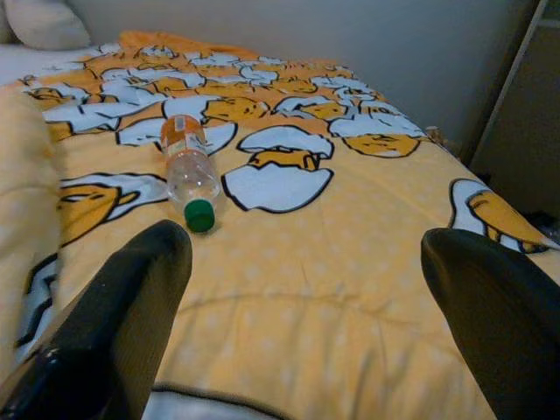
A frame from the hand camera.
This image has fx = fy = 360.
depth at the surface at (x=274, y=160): 45.7 centimeters
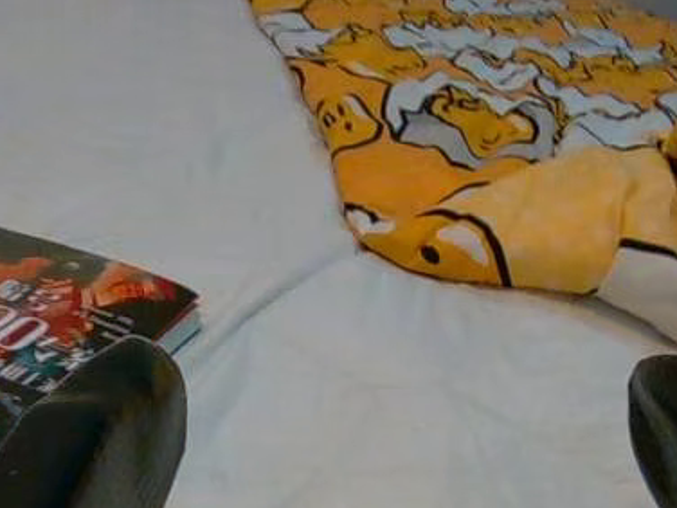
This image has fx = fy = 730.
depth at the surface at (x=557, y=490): 30.3 centimeters
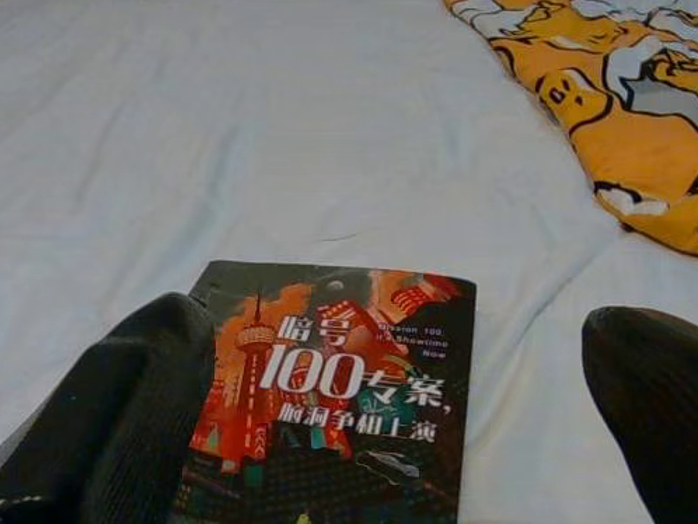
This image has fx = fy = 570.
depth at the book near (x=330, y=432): 22.1 centimeters
